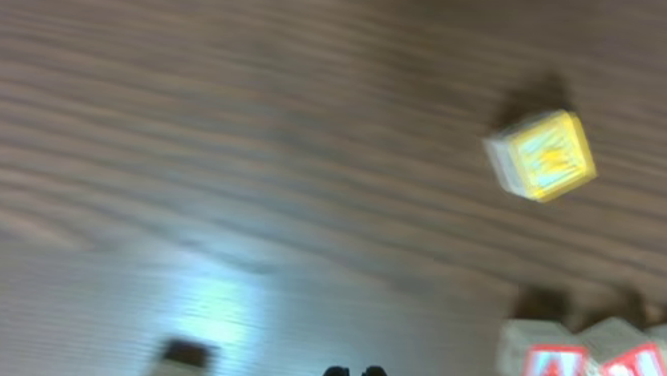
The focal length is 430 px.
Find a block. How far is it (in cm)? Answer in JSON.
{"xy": [541, 355], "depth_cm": 21.1}
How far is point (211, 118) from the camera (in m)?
0.207
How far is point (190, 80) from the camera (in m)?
0.202
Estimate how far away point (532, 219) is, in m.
0.226
